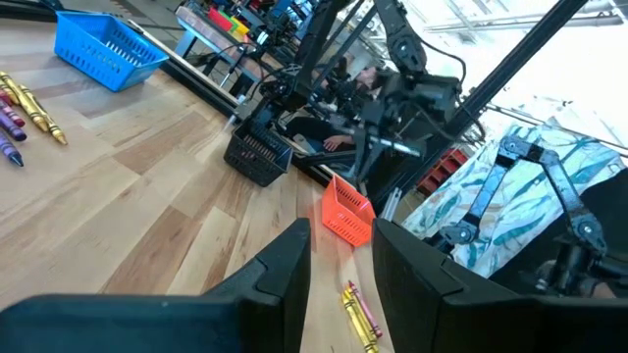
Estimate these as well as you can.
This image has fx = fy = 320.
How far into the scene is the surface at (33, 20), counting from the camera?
0.473 m
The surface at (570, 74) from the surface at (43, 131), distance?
3.870 m
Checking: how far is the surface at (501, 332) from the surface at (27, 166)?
0.369 m
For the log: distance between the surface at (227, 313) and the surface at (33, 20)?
0.655 m
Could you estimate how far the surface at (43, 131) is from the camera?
0.321 m
